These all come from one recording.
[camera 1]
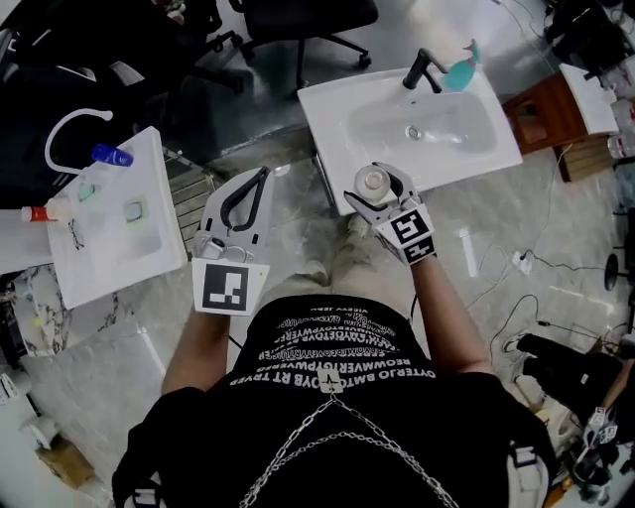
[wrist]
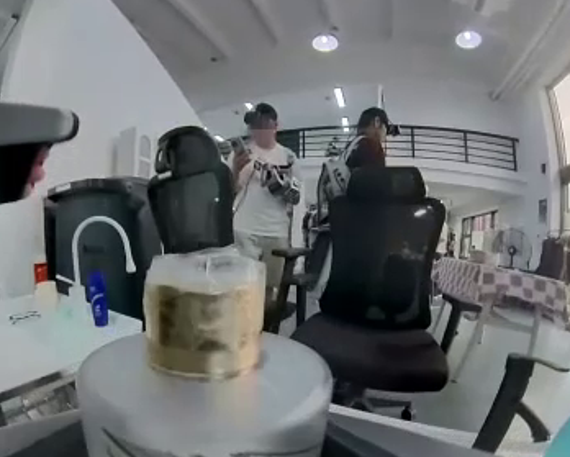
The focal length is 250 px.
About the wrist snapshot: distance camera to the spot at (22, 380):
26 centimeters
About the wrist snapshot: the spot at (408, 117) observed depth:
586 centimeters
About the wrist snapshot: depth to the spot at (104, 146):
212 centimeters
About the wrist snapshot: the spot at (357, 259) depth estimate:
116 centimeters
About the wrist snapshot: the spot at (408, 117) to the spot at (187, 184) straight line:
648 centimeters
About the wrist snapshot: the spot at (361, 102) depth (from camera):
627 centimeters
